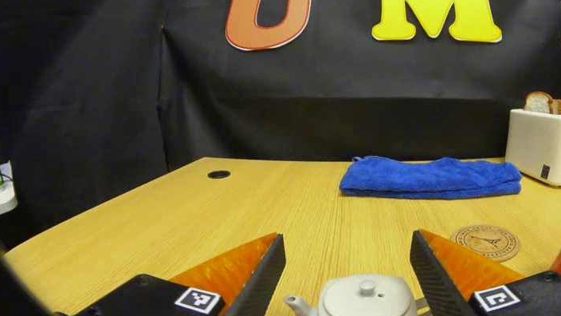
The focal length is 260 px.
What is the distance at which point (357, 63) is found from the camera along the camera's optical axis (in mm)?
542

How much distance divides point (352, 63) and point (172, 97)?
0.57 metres

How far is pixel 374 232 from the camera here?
295mm

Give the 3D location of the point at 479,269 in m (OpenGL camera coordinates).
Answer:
(0.082, -0.061, -0.078)

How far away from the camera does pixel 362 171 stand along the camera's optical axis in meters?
0.46

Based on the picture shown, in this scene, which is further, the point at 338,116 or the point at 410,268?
the point at 338,116

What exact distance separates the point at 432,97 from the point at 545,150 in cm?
29.3

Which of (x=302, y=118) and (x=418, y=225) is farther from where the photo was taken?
(x=302, y=118)

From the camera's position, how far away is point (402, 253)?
240 millimetres

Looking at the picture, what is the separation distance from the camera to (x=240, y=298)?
8.7cm

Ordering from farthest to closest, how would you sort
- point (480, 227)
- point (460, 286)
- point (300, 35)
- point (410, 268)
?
point (300, 35), point (480, 227), point (410, 268), point (460, 286)

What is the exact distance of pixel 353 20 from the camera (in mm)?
526

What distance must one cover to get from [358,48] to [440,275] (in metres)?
0.58

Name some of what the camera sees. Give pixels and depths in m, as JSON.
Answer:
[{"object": "teapot", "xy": [361, 311], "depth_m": 0.109}, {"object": "worktop", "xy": [257, 205], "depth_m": 0.406}]

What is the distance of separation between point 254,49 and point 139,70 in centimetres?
38.9

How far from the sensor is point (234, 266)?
0.375 feet

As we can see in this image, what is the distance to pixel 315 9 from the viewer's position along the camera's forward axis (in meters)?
0.56

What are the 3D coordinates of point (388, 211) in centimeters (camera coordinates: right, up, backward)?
(15.4, -9.4, -34.4)
